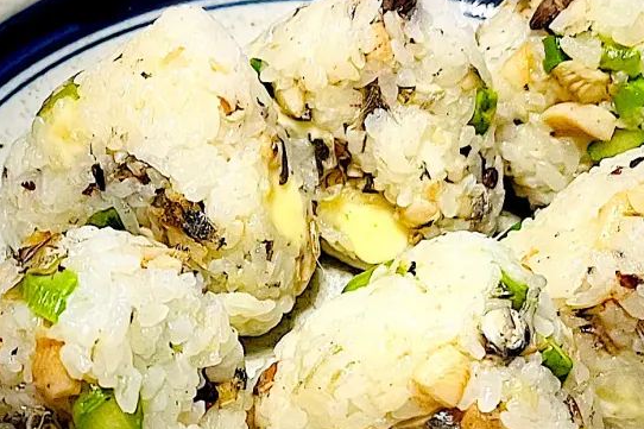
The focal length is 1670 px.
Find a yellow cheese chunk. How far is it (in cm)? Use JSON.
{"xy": [366, 226], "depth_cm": 35.4}
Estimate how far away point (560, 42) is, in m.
0.352
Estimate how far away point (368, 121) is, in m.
0.346
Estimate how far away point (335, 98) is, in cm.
34.6
